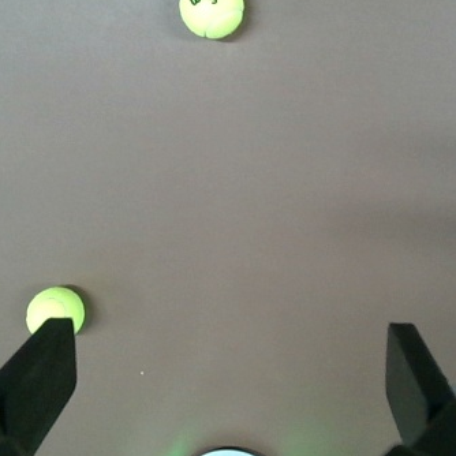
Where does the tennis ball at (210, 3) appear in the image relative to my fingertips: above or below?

above

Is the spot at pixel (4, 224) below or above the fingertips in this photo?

above

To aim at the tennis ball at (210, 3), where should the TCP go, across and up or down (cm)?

4.6 centimetres to the left, 18.1 centimetres up

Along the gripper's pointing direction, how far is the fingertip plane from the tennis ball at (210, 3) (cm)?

40.0 centimetres

